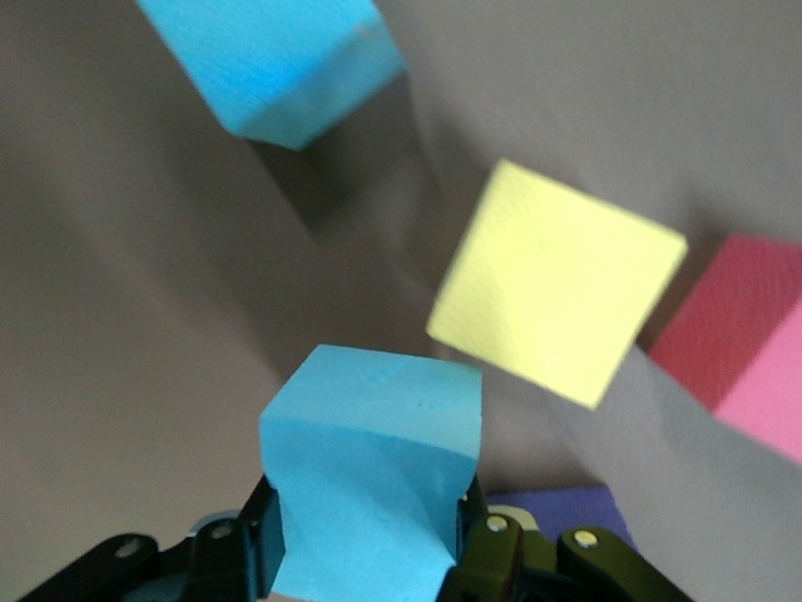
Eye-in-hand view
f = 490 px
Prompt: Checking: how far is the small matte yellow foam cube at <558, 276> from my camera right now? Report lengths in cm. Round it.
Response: 15

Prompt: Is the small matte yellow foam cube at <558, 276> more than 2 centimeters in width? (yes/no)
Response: yes

